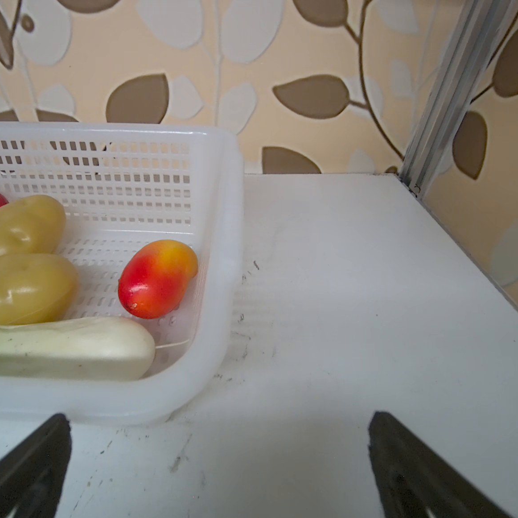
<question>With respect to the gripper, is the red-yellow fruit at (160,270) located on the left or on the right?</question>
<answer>left</answer>
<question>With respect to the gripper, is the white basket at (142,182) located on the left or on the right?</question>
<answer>left</answer>
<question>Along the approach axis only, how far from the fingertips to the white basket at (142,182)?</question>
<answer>approximately 26.4 centimeters</answer>
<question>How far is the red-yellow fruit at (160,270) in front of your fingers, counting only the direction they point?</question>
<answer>approximately 14.2 centimeters</answer>
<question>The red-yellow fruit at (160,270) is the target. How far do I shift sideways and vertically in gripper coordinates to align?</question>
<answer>left: 4.3 centimeters / down: 2.3 centimeters</answer>
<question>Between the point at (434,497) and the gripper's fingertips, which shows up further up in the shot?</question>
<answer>the gripper's fingertips</answer>
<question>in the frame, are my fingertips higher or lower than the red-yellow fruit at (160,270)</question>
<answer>lower</answer>
